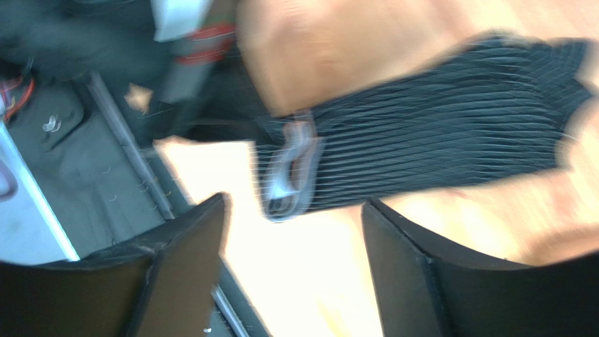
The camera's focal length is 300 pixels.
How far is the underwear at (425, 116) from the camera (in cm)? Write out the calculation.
Physical span ≈ 8.9 cm
Opposite edges: (416, 74), (440, 187)
Apparent span = sqrt((440 - 416)^2 + (187 - 74)^2) = 116 px
Distance = focal length * physical span / apparent span = 300 * 8.9 / 116 = 23.0 cm
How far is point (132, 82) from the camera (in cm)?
14.7
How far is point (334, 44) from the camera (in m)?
0.242
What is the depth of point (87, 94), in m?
0.303
